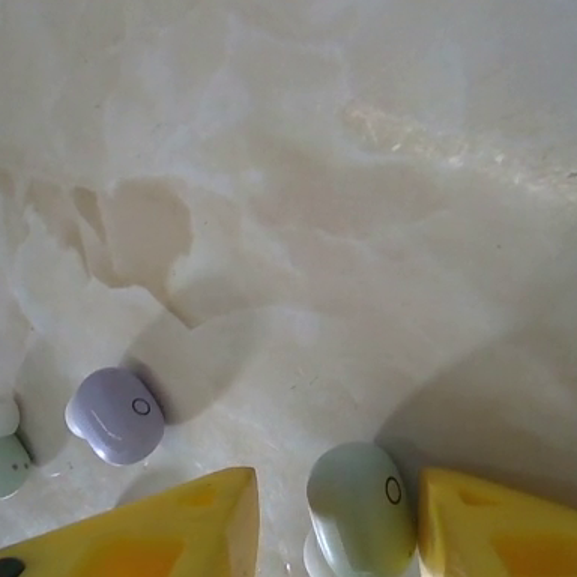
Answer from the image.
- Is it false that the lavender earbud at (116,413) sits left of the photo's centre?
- no
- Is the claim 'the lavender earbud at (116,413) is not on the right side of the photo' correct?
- yes
